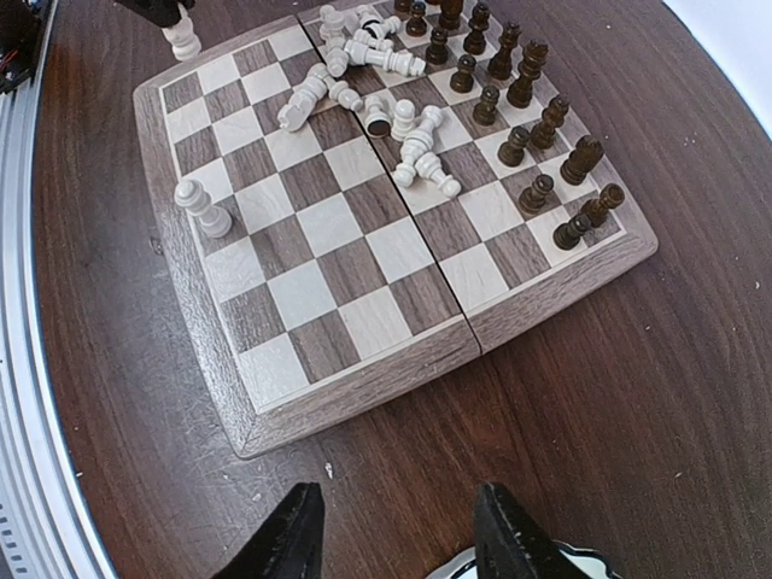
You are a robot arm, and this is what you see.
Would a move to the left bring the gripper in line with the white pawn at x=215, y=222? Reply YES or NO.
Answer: YES.
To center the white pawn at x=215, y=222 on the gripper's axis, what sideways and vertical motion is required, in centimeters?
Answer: To center the white pawn at x=215, y=222 on the tool axis, the gripper moves 10 cm to the left and 3 cm up.
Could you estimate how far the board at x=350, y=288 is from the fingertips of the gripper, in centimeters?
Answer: From the fingertips, the distance to the board at x=350, y=288 comes to 14 cm.
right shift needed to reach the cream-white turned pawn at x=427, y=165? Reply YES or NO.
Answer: YES.
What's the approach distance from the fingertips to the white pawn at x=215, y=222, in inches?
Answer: The forward offset of the white pawn at x=215, y=222 from the gripper's fingertips along the gripper's axis is 6 in.
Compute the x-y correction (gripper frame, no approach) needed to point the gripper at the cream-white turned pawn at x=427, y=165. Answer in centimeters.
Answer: Aligning the claw with the cream-white turned pawn at x=427, y=165 in the gripper's frame takes 2 cm to the right and 6 cm up.
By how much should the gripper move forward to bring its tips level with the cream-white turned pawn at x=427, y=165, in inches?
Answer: Along the gripper's pointing direction, the cream-white turned pawn at x=427, y=165 lies ahead of the fingertips by 6 in.
